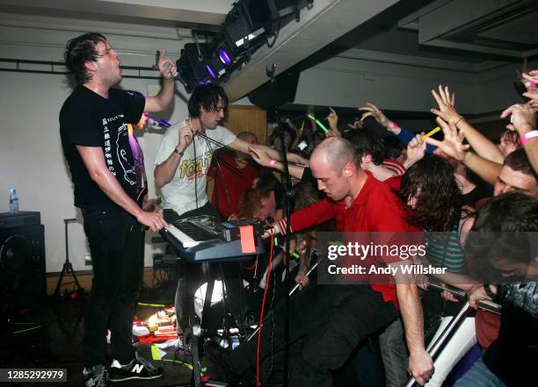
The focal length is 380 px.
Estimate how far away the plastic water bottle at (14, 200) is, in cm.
450.4
